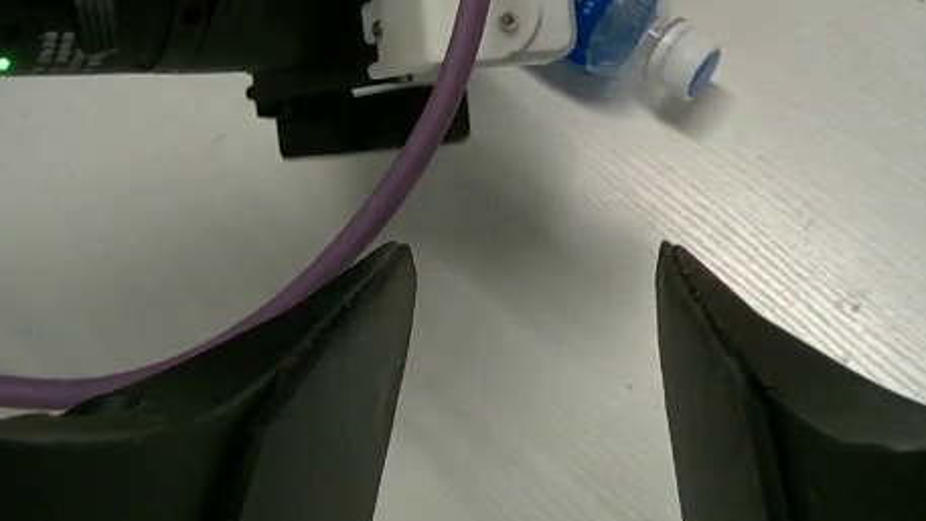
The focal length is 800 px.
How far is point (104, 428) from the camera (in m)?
0.064
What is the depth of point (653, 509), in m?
0.325
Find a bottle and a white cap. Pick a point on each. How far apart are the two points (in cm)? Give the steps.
Bottle: at (629, 31), depth ≈ 37.9 cm
White cap: at (681, 65), depth ≈ 36.6 cm
Gap in the image plane ≈ 3.0 cm
Depth gap = 37.9 - 36.6 = 1.3 cm
Distance = √(gap in the image plane² + depth gap²) = √(3.0² + 1.3²) = 3.3 cm
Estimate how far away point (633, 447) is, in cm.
33.6
